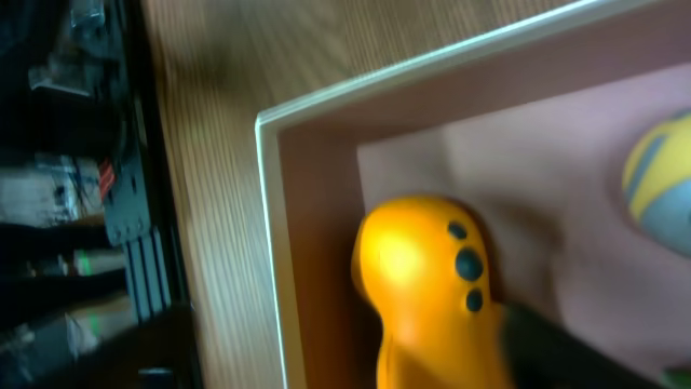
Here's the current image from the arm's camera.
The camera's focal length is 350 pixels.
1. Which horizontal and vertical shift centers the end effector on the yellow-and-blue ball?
0.108 metres right / 0.031 metres up
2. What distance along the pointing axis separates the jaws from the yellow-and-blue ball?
approximately 0.041 metres
